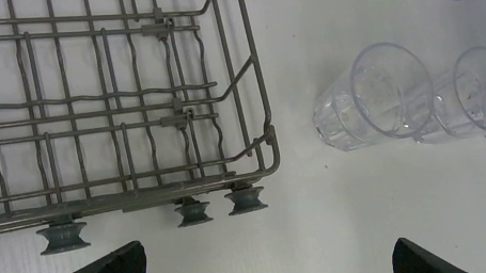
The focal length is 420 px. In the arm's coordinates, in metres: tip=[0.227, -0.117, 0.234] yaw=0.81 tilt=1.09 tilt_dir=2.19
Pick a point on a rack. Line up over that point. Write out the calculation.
Rack: pixel (30, 146)
Where the gripper would land: (179, 261)
Offset right in the picture ≈ -0.120 m
Offset up in the picture ≈ 0.089 m
Picture right, in the arm's axes = (cos(yaw), sin(yaw)) = (cos(0.81), sin(0.81)) = (0.689, 0.724)
Picture up, in the arm's axes = (-sin(yaw), cos(yaw)) = (-0.724, 0.689)
Move = offset right × picture right + offset up × picture up = -0.120 × (0.689, 0.724) + 0.089 × (-0.724, 0.689) = (-0.147, -0.026) m
Target = tip + move = (0.227, -0.117) + (-0.147, -0.026) = (0.080, -0.143) m
Distance to move = √((-0.147)² + (-0.026)²) = 0.149 m
Lined up to begin with (within 0.02 m)? 0.149 ≥ 0.02, so no
